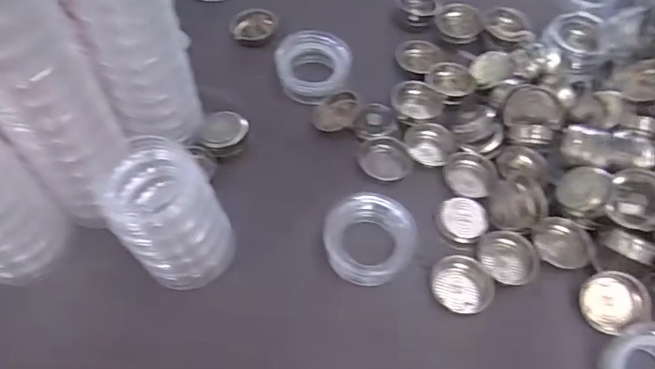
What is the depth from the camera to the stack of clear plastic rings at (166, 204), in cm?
37.1
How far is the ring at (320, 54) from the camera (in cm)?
50.3
